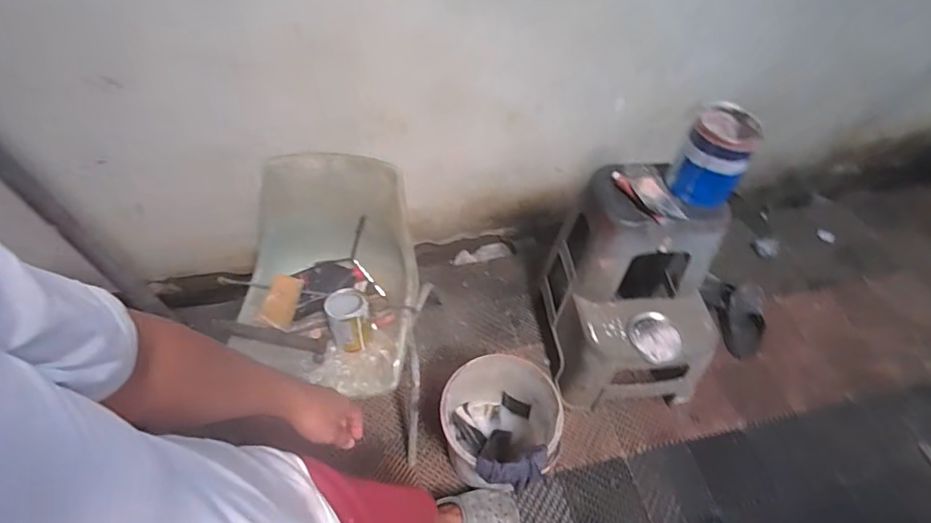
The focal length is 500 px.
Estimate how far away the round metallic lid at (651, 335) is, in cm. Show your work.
Endpoints: (635, 315), (674, 360)
Real size ≈ 16.6 cm
Size in the image = √((674 - 635)² + (360 - 315)²) = 60 px
Distance from the camera = focal length · real size / size in the image = 500 · 16.6 / 60 = 138.3 cm
